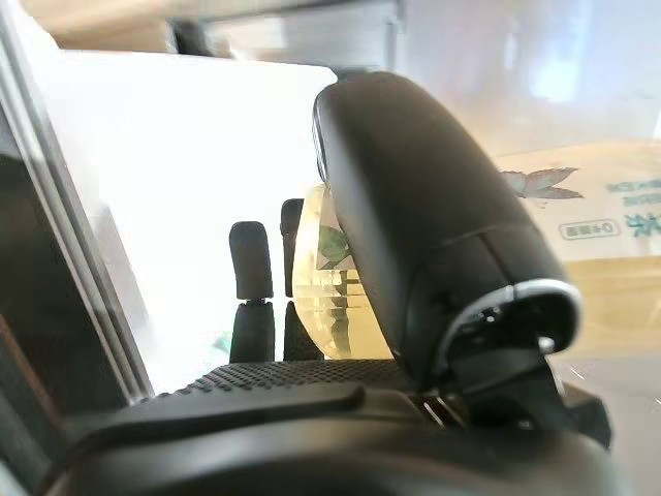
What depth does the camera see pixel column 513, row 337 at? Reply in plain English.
Along the camera's viewing axis, pixel column 513, row 337 is 5.2 centimetres out.
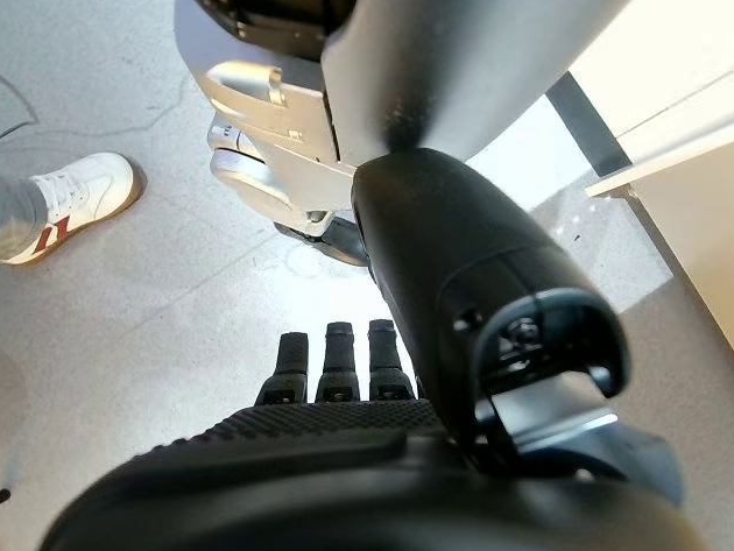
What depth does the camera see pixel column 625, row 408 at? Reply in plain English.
Along the camera's viewing axis, pixel column 625, row 408 is 78.0 centimetres out.
